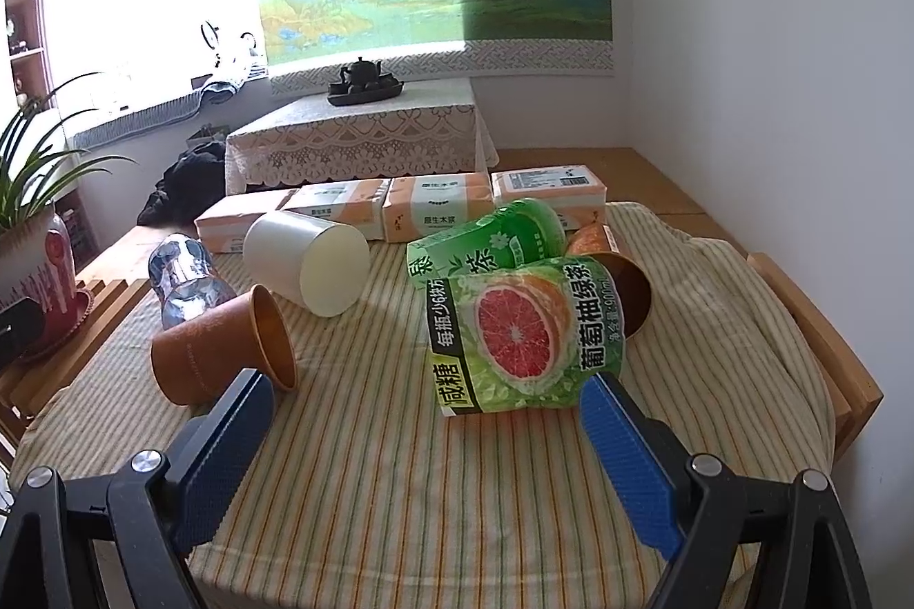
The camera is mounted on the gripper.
Question: Where in the image do you see the white cup, and how far from the camera (in meters)?
Answer: [309, 263], 0.309 meters

Question: Where in the image do you see a brown paper cup, and how far from the camera (in meters)?
Answer: [222, 344], 0.233 meters

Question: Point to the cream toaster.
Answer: not in frame

Question: Where in the image can you see a grapefruit bottle?
Answer: [524, 335]

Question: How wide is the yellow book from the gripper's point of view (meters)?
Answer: not in this picture

